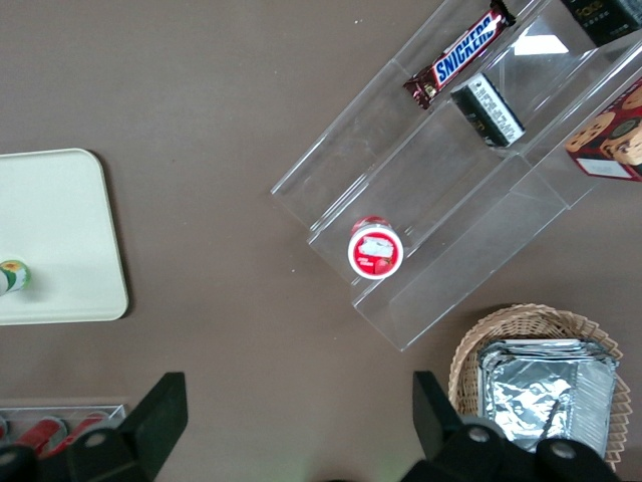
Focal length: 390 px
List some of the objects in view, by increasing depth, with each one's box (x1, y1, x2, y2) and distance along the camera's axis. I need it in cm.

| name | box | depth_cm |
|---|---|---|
| red cookie box | [565, 78, 642, 182] | 30.6 |
| small black box | [451, 73, 525, 147] | 37.2 |
| red white round container | [348, 216, 403, 280] | 38.2 |
| Snickers bar | [404, 0, 515, 109] | 46.3 |
| wicker basket | [448, 304, 632, 470] | 52.6 |
| silver foil package | [478, 339, 618, 456] | 52.9 |
| white rectangular tray | [0, 149, 128, 325] | 58.5 |
| green white container | [0, 260, 31, 296] | 58.6 |
| red can | [15, 417, 67, 456] | 62.9 |
| clear plastic bin | [0, 405, 126, 446] | 67.2 |

